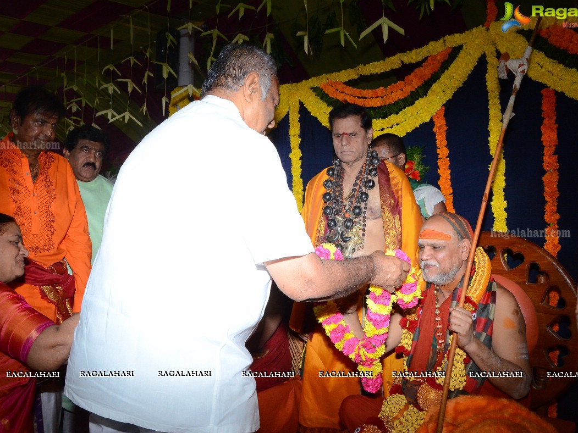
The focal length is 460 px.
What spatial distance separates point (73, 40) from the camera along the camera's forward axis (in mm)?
6358

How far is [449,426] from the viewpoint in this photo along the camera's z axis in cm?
187

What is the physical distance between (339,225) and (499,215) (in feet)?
4.78

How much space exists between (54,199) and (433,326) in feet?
8.98

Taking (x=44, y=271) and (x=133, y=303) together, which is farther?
(x=44, y=271)

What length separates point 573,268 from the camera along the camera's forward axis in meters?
3.46

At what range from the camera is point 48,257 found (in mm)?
3303

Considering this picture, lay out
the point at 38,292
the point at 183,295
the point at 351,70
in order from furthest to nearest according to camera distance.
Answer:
the point at 351,70, the point at 38,292, the point at 183,295

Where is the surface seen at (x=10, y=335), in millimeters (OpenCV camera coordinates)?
(-1225, 524, 2074)

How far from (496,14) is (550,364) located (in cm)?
282

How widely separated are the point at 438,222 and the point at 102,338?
180cm

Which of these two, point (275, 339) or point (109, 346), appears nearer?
point (109, 346)

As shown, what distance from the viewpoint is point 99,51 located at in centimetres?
655

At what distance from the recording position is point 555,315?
2.72 m

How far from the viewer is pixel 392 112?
4.56 meters

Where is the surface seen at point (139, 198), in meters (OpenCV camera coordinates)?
(-0.45, -0.06, 1.40)

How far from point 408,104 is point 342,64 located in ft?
3.20

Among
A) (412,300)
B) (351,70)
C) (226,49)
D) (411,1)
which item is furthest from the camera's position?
(351,70)

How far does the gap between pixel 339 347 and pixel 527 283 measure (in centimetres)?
130

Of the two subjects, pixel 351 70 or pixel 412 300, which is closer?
pixel 412 300

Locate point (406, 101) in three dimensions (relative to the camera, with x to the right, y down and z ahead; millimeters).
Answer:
(1134, -1109, 4449)

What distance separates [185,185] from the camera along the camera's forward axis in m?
1.37

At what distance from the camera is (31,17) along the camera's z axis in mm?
5553
